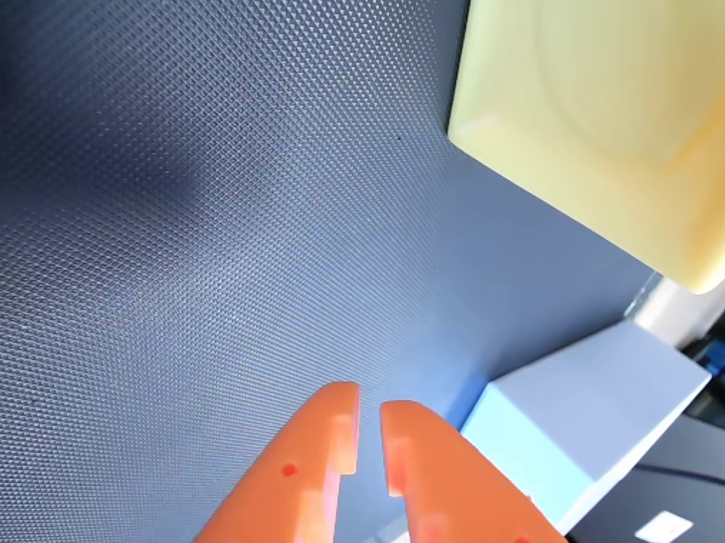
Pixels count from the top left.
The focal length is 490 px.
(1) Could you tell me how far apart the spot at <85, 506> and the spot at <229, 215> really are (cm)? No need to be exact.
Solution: Around 12cm.
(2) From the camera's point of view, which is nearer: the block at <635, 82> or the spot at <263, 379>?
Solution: The block at <635, 82>.
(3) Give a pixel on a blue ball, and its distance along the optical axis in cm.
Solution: Blue ball not found.
